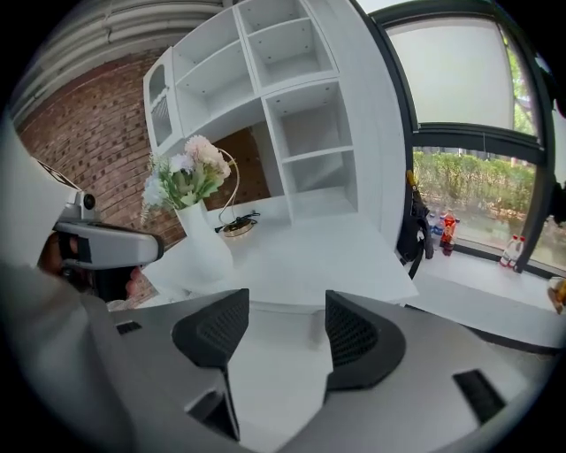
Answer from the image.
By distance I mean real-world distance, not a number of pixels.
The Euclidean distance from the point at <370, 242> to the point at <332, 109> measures 627 mm.
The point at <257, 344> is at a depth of 261 mm.
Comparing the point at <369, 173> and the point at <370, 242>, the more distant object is the point at <369, 173>.
